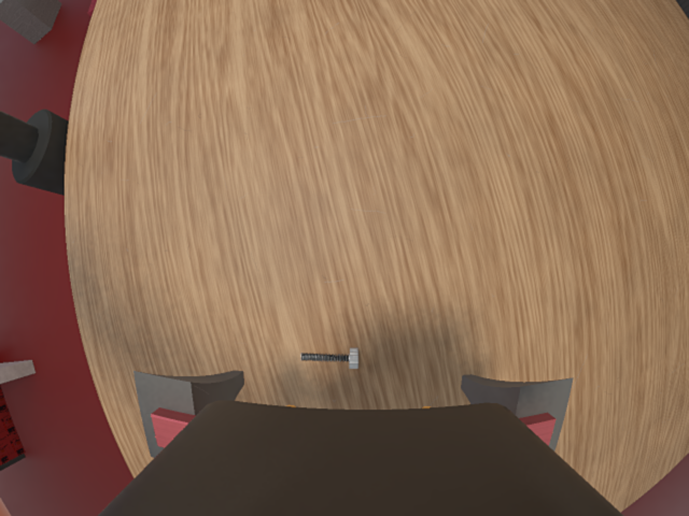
Input: Give the depth of the bolt at <334, 357> relative to the camera.
Output: Roughly 19.9 centimeters from the viewpoint.
Input: Give the depth of the spot at pixel <641, 274> relative to the camera.
Output: Roughly 20.3 centimeters from the viewpoint.
Input: Give the depth of the spot at pixel <522, 44> relative to the camera.
Output: Roughly 21.3 centimeters from the viewpoint.
Input: Give the depth of the spot at pixel <168, 392> relative to the camera.
Output: Roughly 7.6 centimeters from the viewpoint.
Input: Give the depth of the spot at pixel <610, 72> relative to the camera.
Output: Roughly 21.0 centimeters from the viewpoint.
Input: Give the depth of the spot at pixel <292, 319> relative to the camera.
Output: Roughly 20.9 centimeters from the viewpoint.
Input: Quick one: depth of the spot at pixel <187, 315>?
Output: Approximately 21.1 centimeters.
Input: What's the camera depth reading for the spot at pixel <375, 30>?
Output: Estimated at 21.6 centimeters.
